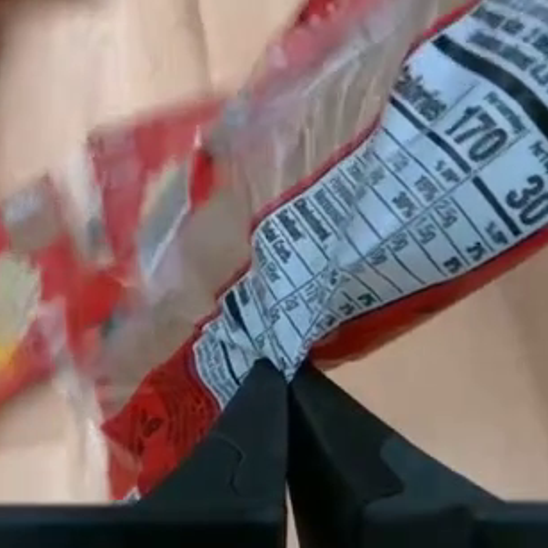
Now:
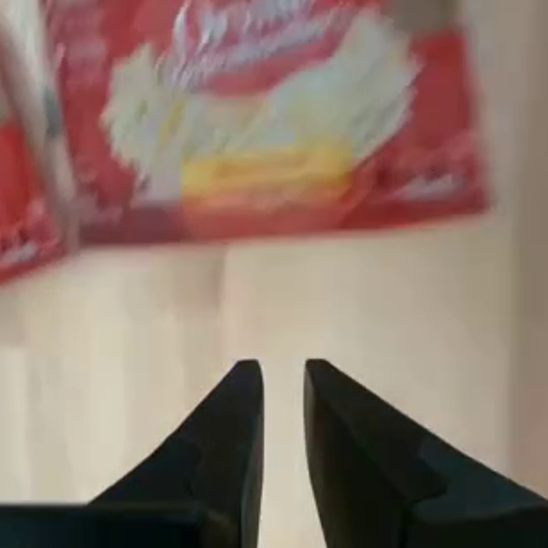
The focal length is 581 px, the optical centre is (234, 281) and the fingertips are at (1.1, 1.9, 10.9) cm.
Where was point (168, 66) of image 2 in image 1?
[187, 171]
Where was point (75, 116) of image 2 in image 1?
[115, 217]
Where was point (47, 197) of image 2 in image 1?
[92, 288]
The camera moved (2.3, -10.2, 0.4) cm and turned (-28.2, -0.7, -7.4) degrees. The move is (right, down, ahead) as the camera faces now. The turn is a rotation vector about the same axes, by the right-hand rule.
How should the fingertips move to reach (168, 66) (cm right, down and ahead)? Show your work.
In image 1: (187, 171)
Lens distortion: small
With the camera's turn undone = (187, 171) rotated by (28.2, 0.7, 7.4) degrees = (223, -194)
Parallax in y = -194 - 66 = -260 px
Pixels from centre = -194 - 281 = -475 px
Depth = (focal length * move down - pixels from centre * move ahead) / parallax = (581 * (-10.2) - (-475) * 0.4) / (-260) = (-5926.2 - (-190)) / (-260) = -5736.2 / (-260) = 22.1 cm
Right of the camera = (x - centre x) * depth / focal length = (168 - 234) * 22.1 / 581 = -2.5 cm
Down from the camera = (y - centre y) * depth / focal length = (66 - 281) * 22.1 / 581 = -8.2 cm
Offset = (right, down, depth) - fingertips = (-2.5, -8.2, 22.1) - (1.1, 1.9, 10.9) = (-3.6, -10.1, 11.2) cm
Would closing now pinch that exact spot? no
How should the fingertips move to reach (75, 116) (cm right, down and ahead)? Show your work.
In image 1: (115, 217)
Lens distortion: small
With the camera's turn undone = (115, 217) rotated by (28.2, 0.7, 7.4) degrees = (131, -136)
Parallax in y = -136 - 116 = -252 px
Pixels from centre = -136 - 281 = -417 px
Depth = (focal length * move down - pixels from centre * move ahead) / parallax = (581 * (-10.2) - (-417) * 0.4) / (-252) = (-5926.2 - (-166.8)) / (-252) = -5759.4 / (-252) = 22.9 cm
Right of the camera = (x - centre x) * depth / focal length = (75 - 234) * 22.9 / 581 = -6.3 cm
Down from the camera = (y - centre y) * depth / focal length = (116 - 281) * 22.9 / 581 = -6.5 cm
Offset = (right, down, depth) - fingertips = (-6.3, -6.5, 22.9) - (1.1, 1.9, 10.9) = (-7.4, -8.4, 12.0) cm
Would closing now pinch that exact spot? no
